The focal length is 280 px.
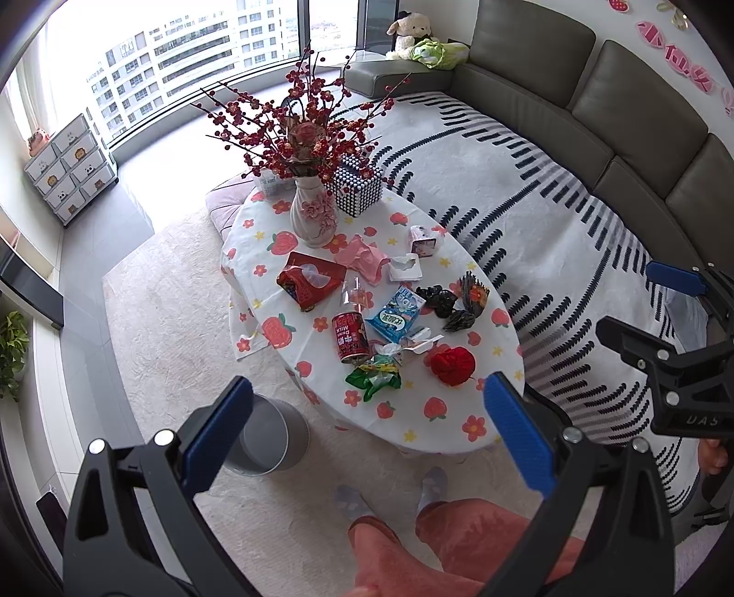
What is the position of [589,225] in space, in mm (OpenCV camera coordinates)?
(829, -274, 794)

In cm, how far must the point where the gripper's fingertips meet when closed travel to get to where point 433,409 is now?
47.1

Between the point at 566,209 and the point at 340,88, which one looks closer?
the point at 566,209

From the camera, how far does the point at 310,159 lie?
1.370ft

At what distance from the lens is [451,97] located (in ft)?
3.989

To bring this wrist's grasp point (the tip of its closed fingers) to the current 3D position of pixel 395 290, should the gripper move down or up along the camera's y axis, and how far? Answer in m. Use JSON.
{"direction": "up", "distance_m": 0.054}

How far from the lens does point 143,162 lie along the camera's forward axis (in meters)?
1.582

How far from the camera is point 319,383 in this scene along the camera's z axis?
0.554 meters

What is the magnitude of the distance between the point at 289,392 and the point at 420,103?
4.397ft

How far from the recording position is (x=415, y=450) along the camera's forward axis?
500 mm

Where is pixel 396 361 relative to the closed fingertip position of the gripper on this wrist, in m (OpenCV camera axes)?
(0.057, 0.097, 0.449)

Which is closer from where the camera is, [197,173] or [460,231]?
[460,231]

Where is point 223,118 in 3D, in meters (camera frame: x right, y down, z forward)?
(-0.254, -0.314, 0.369)

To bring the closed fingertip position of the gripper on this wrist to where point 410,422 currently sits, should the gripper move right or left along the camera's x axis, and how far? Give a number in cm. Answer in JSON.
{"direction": "right", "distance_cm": 8.4}

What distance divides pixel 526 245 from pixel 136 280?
1686 mm

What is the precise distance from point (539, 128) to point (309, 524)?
1.864m

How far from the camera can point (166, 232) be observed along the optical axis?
121.5cm

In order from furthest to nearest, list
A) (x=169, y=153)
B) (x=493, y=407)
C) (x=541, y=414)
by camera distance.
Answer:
(x=169, y=153) → (x=493, y=407) → (x=541, y=414)

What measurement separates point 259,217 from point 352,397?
0.556 metres

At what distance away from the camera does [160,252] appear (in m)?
1.152

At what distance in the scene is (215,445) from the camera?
8.1 cm

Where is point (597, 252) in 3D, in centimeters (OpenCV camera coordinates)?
(79.3, -15.8, 73.0)

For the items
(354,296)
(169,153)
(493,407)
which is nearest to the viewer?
(493,407)

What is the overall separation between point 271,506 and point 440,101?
1846mm

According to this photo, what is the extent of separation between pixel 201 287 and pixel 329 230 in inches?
30.78

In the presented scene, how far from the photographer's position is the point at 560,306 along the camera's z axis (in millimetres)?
648

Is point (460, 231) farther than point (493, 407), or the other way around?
point (460, 231)
